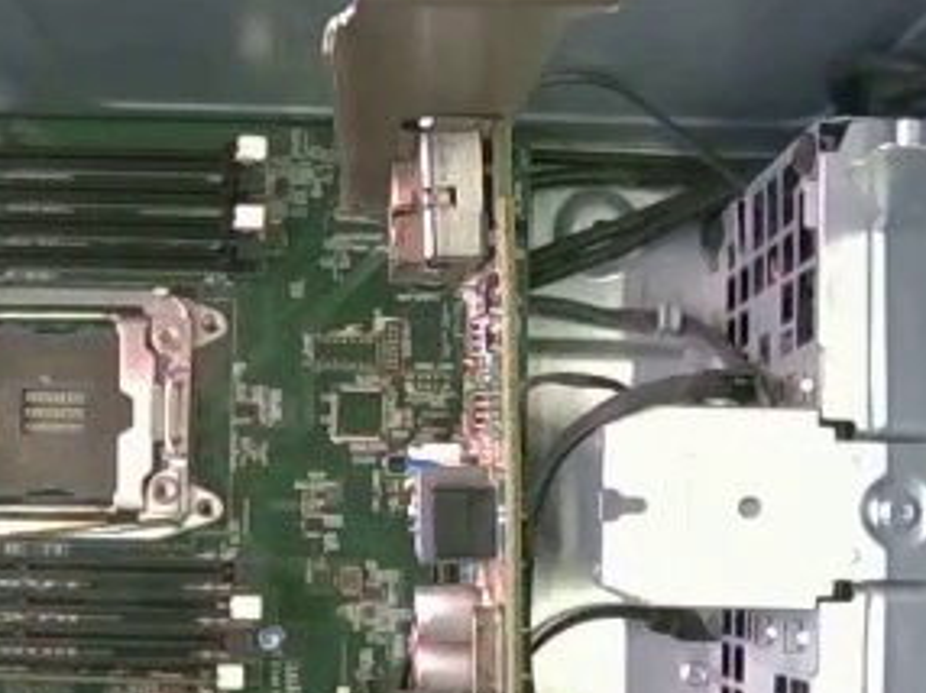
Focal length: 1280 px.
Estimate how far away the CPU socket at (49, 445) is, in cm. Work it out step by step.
Actual span ≈ 7.3 cm
Edge pixels: (48, 531), (52, 291)
Span in pixels = √((52 - 48)² + (531 - 291)²) = 240 px
Distance = focal length × actual span / span in pixels = 1280 × 7.3 / 240 = 38.9 cm
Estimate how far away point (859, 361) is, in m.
0.312
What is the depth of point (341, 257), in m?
0.390
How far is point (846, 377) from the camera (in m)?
0.312
